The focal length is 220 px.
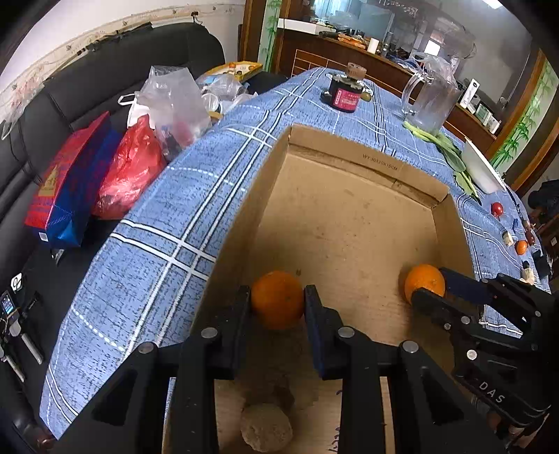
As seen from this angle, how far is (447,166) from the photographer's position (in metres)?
0.286

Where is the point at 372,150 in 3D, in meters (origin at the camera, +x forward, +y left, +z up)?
(0.191, -0.095, 0.086)

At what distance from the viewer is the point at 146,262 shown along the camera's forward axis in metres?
0.127

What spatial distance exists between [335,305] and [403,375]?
90mm

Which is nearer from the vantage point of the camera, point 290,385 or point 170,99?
point 290,385

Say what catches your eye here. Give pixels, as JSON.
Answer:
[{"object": "black sofa", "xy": [115, 80]}]

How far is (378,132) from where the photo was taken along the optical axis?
29.5cm

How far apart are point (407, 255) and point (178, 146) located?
621mm

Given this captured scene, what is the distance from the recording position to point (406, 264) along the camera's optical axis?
169 millimetres

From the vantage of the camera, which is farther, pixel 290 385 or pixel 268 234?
pixel 268 234

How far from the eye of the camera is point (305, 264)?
0.154 metres

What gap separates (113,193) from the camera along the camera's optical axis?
40.7 cm

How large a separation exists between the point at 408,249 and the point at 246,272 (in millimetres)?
150

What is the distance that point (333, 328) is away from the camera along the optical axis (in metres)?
0.079

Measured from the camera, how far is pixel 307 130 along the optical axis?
193 mm

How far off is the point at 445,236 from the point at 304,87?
33.9cm

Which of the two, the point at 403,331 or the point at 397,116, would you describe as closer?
the point at 403,331

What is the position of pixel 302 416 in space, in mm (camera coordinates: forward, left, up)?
(98, -15, -113)
